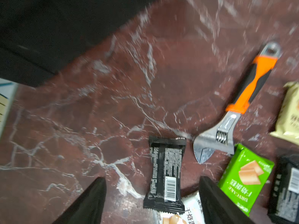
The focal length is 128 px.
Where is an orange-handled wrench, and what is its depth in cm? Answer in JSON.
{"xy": [246, 95], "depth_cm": 18.3}
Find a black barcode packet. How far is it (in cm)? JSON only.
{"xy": [164, 174], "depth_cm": 17.5}
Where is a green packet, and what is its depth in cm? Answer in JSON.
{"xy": [244, 179], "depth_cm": 17.0}
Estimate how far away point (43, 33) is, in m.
0.15
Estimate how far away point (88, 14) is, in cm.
16.5
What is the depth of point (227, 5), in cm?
21.7
